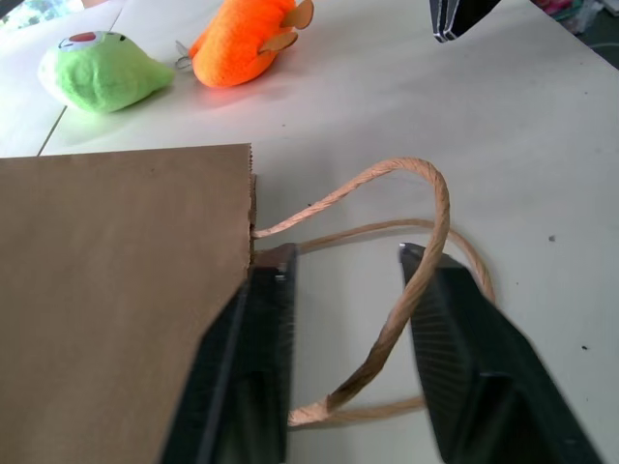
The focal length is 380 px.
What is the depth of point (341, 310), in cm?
15.1
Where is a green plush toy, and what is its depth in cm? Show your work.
Position in the image: (95, 72)
Edge pixels: (80, 108), (128, 40)
Size in the image = √((128 − 80)² + (108 − 40)²) = 83 px
Physical size ≈ 6.4 cm
Distance = focal length × physical size / size in the image = 380 × 6.4 / 83 = 29.3 cm
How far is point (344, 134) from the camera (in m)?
0.225
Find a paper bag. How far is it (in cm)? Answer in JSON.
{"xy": [126, 246], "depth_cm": 17.0}
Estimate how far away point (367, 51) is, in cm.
28.1
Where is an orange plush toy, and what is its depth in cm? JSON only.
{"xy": [250, 31], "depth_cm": 27.1}
